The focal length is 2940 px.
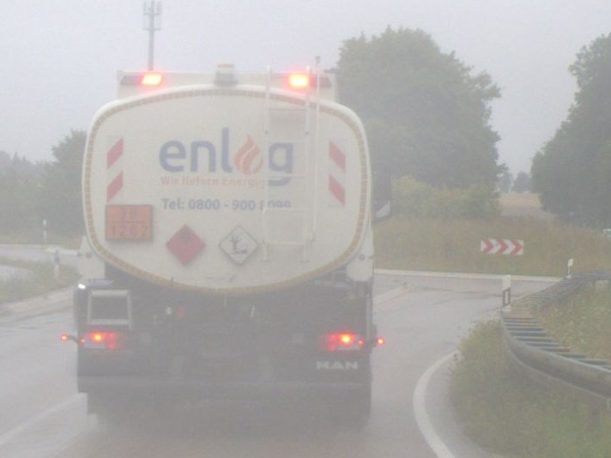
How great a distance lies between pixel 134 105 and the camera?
24.2 m

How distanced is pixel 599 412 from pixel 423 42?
3441mm

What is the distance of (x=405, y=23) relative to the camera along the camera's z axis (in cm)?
2396

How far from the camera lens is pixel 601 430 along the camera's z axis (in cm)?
2411

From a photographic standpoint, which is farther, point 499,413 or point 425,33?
point 499,413

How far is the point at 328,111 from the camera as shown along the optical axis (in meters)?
24.0

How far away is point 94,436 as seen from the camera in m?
24.0

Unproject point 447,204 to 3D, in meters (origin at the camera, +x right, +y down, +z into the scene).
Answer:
(1.16, -0.19, 23.98)

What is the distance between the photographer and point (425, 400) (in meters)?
24.0

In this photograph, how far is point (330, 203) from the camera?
24.0 meters

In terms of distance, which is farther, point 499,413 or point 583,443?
point 499,413

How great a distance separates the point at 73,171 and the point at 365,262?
8.20 feet

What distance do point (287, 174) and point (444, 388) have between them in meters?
2.16

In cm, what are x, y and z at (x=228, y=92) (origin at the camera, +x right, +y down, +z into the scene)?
(-63, -111, 2402)

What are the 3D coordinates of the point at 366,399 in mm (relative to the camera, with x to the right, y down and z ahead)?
(504, 1381, 23997)

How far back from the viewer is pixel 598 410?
944 inches

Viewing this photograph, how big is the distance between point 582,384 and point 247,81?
3.65 m

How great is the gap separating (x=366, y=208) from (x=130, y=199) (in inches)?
76.2

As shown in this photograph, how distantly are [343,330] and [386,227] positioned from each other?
0.93 m

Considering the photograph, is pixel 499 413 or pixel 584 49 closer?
pixel 584 49

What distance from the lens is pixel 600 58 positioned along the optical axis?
23.9m
